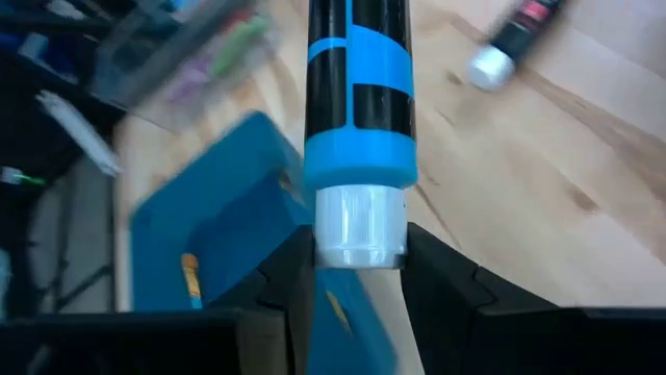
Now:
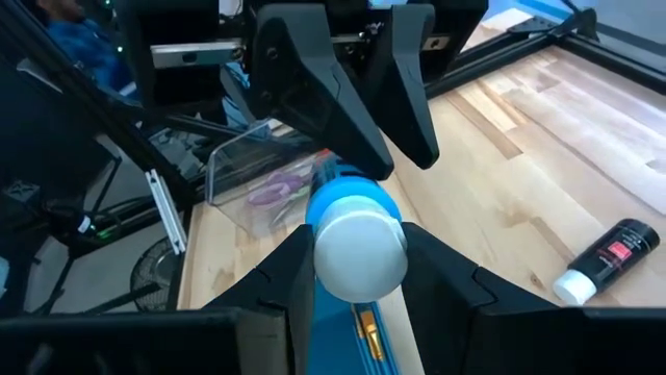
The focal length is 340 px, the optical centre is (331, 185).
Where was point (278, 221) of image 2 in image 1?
[197, 109]
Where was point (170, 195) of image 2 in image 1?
[85, 119]
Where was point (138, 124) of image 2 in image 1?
[2, 36]
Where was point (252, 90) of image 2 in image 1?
moved
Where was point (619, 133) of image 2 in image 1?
out of view
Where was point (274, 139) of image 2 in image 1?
[174, 23]
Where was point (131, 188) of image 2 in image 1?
hidden
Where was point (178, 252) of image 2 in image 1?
[111, 172]
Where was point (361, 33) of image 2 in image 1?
out of view
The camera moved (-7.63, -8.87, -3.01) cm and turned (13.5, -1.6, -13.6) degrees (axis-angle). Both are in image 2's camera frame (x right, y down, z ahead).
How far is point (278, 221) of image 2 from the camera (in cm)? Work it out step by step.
Same point in image 1: (197, 109)
Lens distortion: small
Corrected for the turn = (197, 109) rotated by (-13.5, 1.6, 13.6) degrees = (223, 163)
Shift in y = 163 - 221 = -58 px
Pixels from centre = 163 - 185 = -22 px
Depth = (focal length * move down - pixels from centre * move ahead) / shift = (340 * (-8.87) - (-22) * (-3.01)) / (-58) = (-3015.8 - 66.22) / (-58) = -3082.02 / (-58) = 53.1 cm
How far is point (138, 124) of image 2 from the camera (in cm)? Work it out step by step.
Same point in image 1: (2, 36)
Lens distortion: small
Corrected for the turn = (2, 36) rotated by (-13.5, 1.6, 13.6) degrees = (78, 64)
Shift in x = 78 - 138 = -60 px
Pixels from centre = 78 - 331 = -253 px
Depth = (focal length * move right - pixels from centre * move ahead) / shift = (340 * (-7.63) - (-253) * (-3.01)) / (-60) = (-2594.2 - 761.53) / (-60) = -3355.73 / (-60) = 55.9 cm
